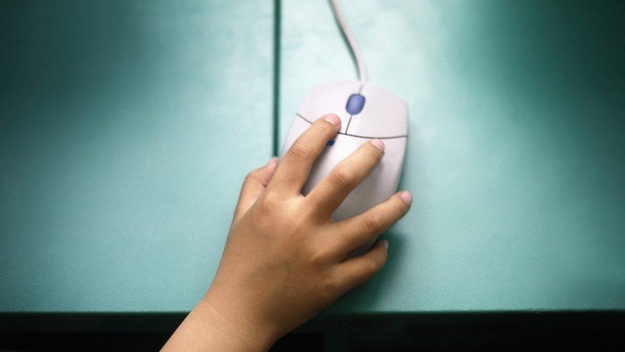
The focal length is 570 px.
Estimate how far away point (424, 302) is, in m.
0.304
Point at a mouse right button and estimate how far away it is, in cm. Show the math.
Position in the image: (379, 115)
Edge pixels: (351, 115), (407, 115)
Span in pixels = 407 − 351 = 56 px
Real span ≈ 3.3 cm
Distance = focal length × real span ÷ span in pixels = 570 × 3.3 ÷ 56 = 33.6 cm
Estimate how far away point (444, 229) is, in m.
0.329
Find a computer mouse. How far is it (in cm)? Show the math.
Position in the image: (355, 132)
Edge pixels: (344, 81), (374, 242)
Span in pixels = √((374 − 344)² + (242 − 81)²) = 164 px
Real span ≈ 9.5 cm
Distance = focal length × real span ÷ span in pixels = 570 × 9.5 ÷ 164 = 33.0 cm
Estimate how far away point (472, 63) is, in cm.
39.2
